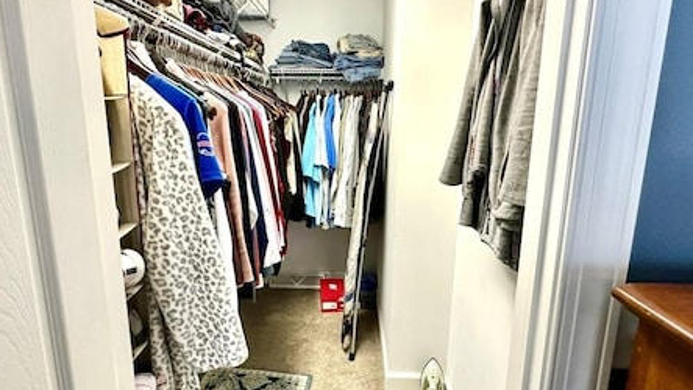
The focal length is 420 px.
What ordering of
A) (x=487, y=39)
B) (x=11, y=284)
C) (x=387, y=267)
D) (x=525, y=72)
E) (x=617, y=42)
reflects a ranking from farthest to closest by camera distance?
1. (x=387, y=267)
2. (x=487, y=39)
3. (x=525, y=72)
4. (x=617, y=42)
5. (x=11, y=284)

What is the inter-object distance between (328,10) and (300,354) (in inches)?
84.7

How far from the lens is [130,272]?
982 millimetres

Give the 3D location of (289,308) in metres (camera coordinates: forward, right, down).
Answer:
(2.82, -0.39, 0.76)

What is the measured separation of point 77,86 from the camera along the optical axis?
526 millimetres

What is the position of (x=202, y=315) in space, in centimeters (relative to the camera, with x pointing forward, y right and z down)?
(108, -38, 31)

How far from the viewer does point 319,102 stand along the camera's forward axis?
2.44 meters

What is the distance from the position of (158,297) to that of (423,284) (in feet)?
3.82

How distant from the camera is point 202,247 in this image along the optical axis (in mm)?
1051

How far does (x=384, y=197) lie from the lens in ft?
7.44

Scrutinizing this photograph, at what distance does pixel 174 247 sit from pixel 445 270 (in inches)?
47.5

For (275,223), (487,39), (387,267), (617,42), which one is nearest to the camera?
(617,42)

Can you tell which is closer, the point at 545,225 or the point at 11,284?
the point at 11,284

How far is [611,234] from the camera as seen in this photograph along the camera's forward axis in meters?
0.55

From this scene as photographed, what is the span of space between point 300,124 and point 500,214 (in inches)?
69.5

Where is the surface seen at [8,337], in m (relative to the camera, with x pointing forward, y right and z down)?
(0.40, -0.33, 0.14)

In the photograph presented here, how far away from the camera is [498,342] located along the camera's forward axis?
124 centimetres

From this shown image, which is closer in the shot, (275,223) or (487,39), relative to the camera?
(487,39)

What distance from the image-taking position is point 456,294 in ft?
5.82

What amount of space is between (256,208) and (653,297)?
1.19 meters

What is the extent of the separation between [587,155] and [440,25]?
1.28 m

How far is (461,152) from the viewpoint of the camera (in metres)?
1.23

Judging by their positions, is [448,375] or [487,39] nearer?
[487,39]
